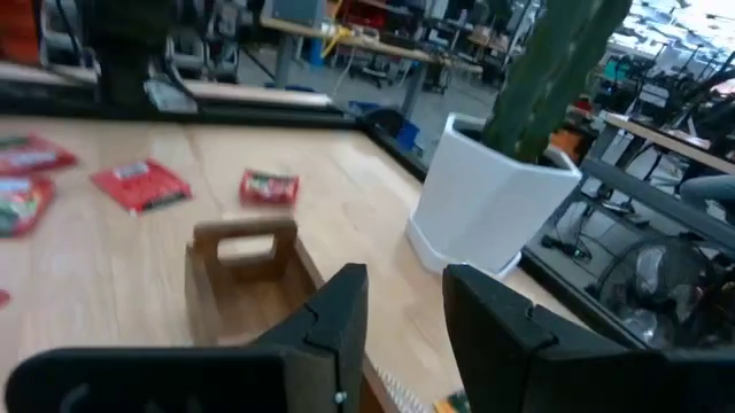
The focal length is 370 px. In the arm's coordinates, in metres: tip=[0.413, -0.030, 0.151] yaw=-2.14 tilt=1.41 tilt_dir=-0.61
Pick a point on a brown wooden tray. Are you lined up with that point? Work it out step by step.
Brown wooden tray: at (246, 290)
Where the gripper would land, going straight down: below the picture
Gap right in the picture ≈ -0.073 m
Gap up in the picture ≈ 0.125 m
Picture right, in the arm's axes = (cos(yaw), sin(yaw)) = (cos(-2.14), sin(-2.14)) = (-0.539, -0.842)
Picture up, in the arm's axes = (-sin(yaw), cos(yaw)) = (0.842, -0.539)
Move = gap right × picture right + gap up × picture up = -0.073 × (-0.539, -0.842) + 0.125 × (0.842, -0.539) = (0.145, -0.006) m
New position = tip + move = (0.413, -0.030) + (0.145, -0.006) = (0.558, -0.036) m
Distance to move = √(0.145² + (-0.006)²) = 0.145 m
Lined up (within 0.02 m)? 0.145 ≥ 0.02, so no
